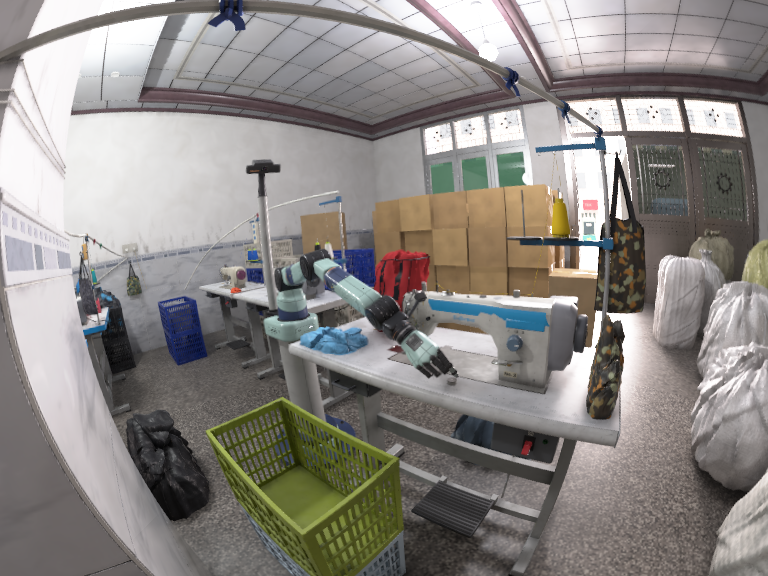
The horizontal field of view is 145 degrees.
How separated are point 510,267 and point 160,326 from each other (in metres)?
4.307

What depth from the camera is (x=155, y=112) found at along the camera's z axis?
2.820 m

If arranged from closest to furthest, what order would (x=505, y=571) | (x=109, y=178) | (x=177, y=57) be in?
(x=505, y=571)
(x=177, y=57)
(x=109, y=178)

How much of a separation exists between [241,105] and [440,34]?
2933 mm

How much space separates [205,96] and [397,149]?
3.891 meters

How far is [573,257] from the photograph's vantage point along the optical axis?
409.3cm

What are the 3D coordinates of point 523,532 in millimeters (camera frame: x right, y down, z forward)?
(559, 979, 841)

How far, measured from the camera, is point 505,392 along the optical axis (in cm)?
66.9

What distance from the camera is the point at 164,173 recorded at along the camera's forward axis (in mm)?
3123

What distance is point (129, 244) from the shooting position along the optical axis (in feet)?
9.388

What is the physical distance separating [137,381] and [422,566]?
3.024m

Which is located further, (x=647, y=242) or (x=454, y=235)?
(x=647, y=242)

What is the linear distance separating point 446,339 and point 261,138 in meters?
4.632

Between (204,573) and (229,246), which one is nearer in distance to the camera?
(204,573)

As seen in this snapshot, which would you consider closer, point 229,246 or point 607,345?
point 607,345

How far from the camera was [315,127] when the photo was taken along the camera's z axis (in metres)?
4.952

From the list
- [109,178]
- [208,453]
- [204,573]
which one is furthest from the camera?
[109,178]

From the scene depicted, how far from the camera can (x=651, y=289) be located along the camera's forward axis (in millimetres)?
3346

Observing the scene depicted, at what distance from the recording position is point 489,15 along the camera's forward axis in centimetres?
194.9

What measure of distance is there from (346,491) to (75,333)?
89.1cm

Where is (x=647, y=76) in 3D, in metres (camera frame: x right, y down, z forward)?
(3.689, -2.961, 2.311)

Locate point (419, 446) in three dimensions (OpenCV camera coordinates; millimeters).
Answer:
(197, 881, 1518)

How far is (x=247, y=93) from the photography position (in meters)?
3.421
